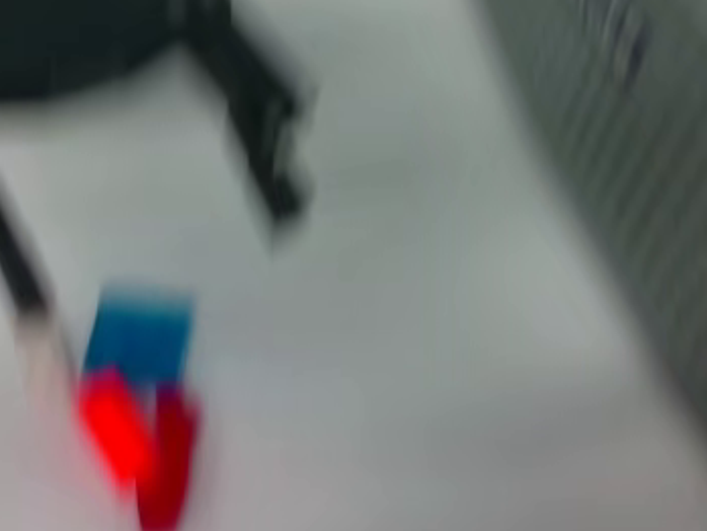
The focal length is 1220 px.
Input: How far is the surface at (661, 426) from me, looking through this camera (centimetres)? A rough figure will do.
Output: 43 cm
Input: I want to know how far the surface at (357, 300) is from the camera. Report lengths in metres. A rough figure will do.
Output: 0.45 m
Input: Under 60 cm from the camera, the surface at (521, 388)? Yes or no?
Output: yes
